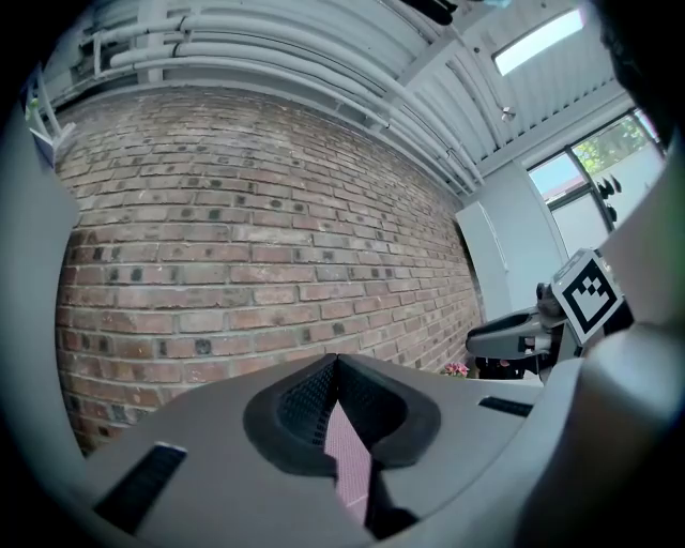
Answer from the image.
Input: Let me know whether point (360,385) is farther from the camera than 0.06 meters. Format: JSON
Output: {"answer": true}
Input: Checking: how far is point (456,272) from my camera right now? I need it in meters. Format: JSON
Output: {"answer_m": 1.082}
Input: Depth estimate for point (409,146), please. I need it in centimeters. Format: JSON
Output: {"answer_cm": 126.4}
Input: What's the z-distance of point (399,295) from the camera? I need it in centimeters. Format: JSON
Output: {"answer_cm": 66.0}
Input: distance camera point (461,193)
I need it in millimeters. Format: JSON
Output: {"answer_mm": 2017}
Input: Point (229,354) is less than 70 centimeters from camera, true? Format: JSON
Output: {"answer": true}
